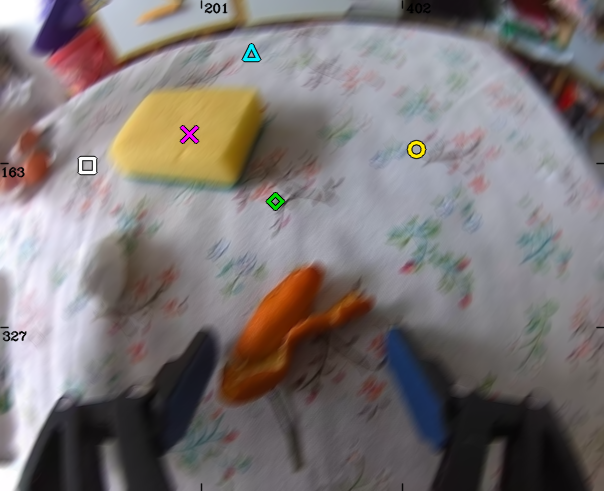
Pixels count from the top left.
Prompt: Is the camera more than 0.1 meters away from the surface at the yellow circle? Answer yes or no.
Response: Yes

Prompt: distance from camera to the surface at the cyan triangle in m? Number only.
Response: 0.183

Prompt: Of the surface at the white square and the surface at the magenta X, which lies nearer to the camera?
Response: surface at the magenta X

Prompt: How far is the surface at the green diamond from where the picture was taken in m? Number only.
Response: 0.133

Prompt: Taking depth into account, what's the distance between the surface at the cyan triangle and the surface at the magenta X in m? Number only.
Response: 0.140

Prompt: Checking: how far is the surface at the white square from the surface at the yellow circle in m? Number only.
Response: 0.253

